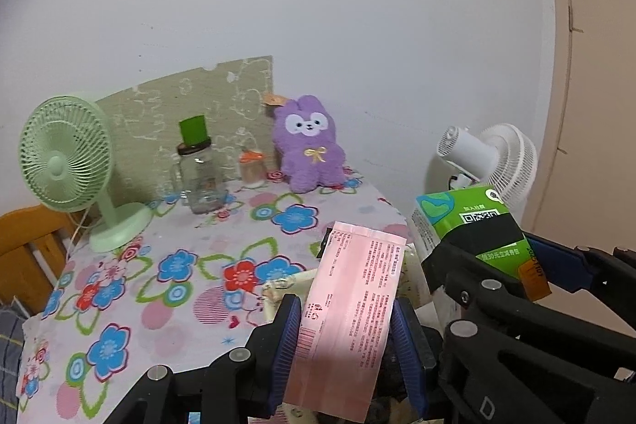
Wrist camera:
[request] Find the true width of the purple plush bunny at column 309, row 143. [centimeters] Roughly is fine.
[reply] roughly 12 centimeters
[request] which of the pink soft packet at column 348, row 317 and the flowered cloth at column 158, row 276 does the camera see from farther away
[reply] the flowered cloth
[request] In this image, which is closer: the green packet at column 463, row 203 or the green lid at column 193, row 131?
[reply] the green packet
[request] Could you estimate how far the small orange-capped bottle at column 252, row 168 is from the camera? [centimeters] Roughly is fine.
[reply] roughly 57 centimeters
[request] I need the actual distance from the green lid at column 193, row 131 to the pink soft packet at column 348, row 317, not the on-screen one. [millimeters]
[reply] roughly 473 millimeters
